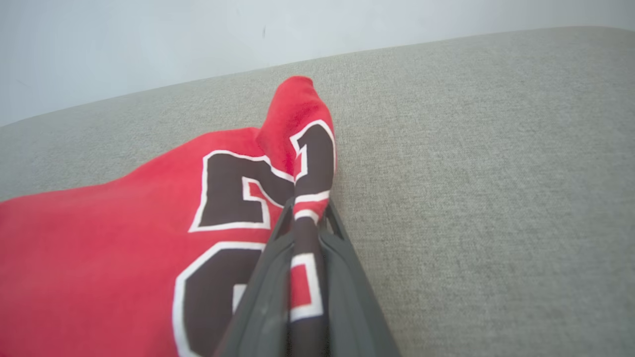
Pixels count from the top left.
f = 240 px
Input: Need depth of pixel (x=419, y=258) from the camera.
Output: 4.5 in
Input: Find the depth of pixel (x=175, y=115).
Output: 9.7 in
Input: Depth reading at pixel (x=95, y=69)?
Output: 18.4 in
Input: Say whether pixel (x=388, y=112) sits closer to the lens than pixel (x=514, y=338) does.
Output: No
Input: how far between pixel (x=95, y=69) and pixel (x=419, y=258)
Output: 26.3 in
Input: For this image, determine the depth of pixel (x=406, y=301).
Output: 4.1 in
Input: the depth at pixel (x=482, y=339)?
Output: 3.6 in
